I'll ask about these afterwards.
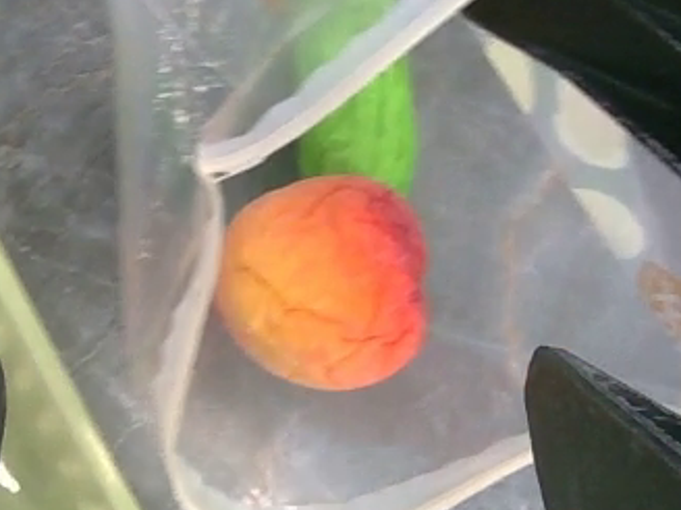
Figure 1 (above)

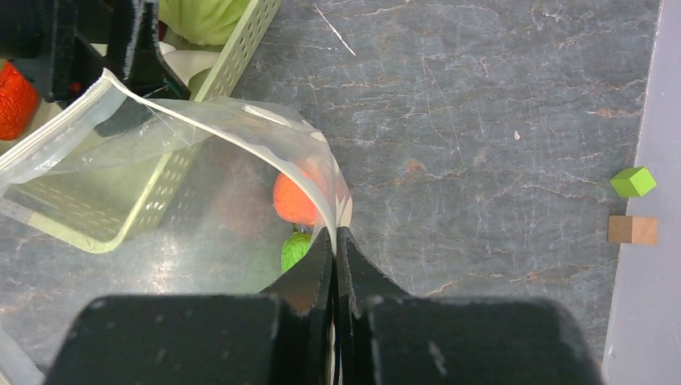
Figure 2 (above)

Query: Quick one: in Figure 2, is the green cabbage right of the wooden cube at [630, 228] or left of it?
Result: left
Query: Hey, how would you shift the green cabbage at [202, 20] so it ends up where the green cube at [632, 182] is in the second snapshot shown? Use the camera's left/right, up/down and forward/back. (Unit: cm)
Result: right: 43.2 cm / down: 13.1 cm / forward: 8.8 cm
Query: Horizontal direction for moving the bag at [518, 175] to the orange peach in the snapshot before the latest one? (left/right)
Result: left
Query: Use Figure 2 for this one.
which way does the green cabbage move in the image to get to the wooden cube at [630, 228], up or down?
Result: down
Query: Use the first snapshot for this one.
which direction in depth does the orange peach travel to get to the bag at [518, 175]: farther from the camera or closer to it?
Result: farther
